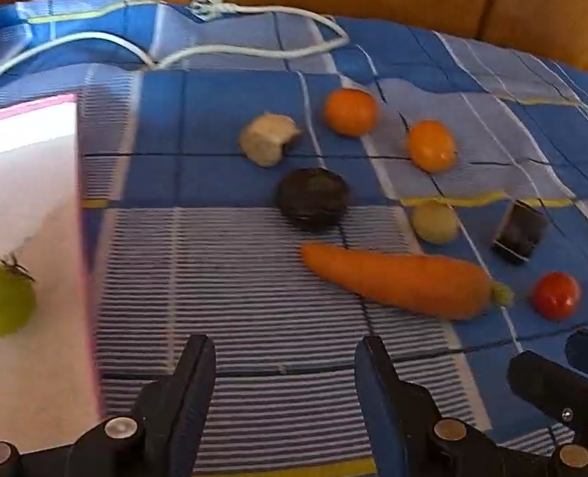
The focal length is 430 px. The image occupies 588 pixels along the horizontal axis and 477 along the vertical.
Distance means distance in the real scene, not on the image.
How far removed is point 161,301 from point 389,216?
14.4 centimetres

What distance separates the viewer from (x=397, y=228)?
25.4 centimetres

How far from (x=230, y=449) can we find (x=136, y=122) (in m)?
0.236

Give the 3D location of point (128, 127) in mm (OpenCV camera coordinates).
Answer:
(-120, -81, 288)

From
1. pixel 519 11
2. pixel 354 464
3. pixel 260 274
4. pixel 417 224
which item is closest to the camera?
pixel 354 464

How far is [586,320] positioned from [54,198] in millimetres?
328

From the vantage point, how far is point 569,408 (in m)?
0.116

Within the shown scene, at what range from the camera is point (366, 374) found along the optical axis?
0.107 metres

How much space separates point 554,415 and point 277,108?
0.275 meters

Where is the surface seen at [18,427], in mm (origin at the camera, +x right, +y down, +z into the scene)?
(-114, 79, 139)

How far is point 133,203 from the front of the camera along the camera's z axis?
0.239 meters

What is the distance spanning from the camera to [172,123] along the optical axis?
296 mm

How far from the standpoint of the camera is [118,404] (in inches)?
6.22

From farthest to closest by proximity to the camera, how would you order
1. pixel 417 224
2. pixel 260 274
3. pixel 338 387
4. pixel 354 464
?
pixel 417 224, pixel 260 274, pixel 338 387, pixel 354 464

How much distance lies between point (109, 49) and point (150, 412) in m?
0.402

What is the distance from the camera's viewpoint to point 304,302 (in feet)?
0.684

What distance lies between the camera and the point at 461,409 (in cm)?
17.5

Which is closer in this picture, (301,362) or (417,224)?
(301,362)

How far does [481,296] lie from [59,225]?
22.7cm

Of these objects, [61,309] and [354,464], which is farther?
[61,309]

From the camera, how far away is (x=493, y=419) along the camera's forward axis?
0.171 meters

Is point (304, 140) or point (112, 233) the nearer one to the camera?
point (112, 233)

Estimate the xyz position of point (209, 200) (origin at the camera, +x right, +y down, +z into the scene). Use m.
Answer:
(-0.050, -0.022, 0.250)
